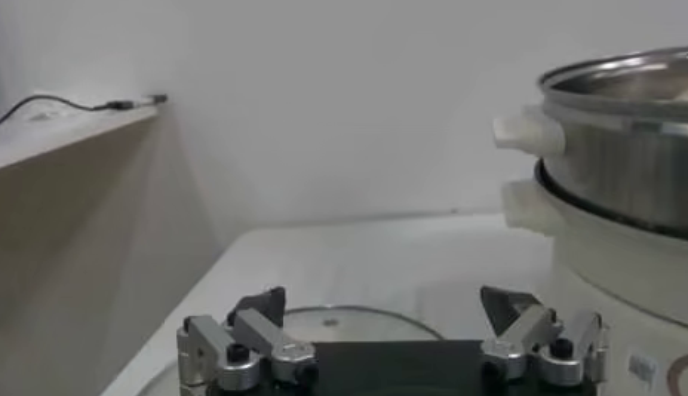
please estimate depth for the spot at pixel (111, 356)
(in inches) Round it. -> 36
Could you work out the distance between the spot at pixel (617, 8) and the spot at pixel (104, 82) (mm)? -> 728
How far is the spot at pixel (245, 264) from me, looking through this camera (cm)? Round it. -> 65
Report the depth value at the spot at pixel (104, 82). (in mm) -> 744
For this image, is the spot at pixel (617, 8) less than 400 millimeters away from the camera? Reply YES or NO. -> NO
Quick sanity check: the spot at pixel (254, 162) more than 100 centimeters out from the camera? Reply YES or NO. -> NO
